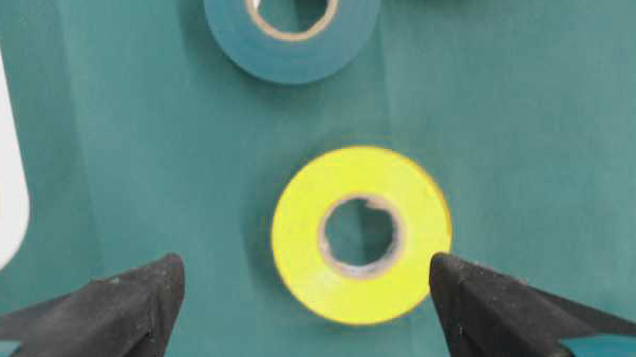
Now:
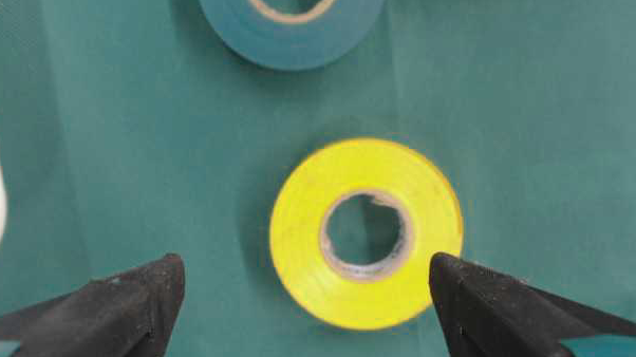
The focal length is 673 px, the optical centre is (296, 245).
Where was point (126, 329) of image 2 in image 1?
on the gripper
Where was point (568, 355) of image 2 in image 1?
on the gripper
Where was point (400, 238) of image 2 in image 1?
[394, 239]
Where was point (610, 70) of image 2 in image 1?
[586, 84]
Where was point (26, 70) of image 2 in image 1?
[46, 84]
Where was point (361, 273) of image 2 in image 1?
[357, 272]
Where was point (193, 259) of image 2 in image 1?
[200, 260]
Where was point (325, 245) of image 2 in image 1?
[324, 246]
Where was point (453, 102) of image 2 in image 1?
[442, 114]
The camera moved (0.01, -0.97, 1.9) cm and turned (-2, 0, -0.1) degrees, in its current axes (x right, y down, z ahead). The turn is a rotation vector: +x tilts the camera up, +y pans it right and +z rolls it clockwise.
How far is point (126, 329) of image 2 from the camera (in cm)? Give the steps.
Same point in image 1: it moves with the camera, so can't triangulate
Estimated depth ≈ 12.3 cm
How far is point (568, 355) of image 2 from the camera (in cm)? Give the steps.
Same point in image 1: it moves with the camera, so can't triangulate
Estimated depth ≈ 9.8 cm
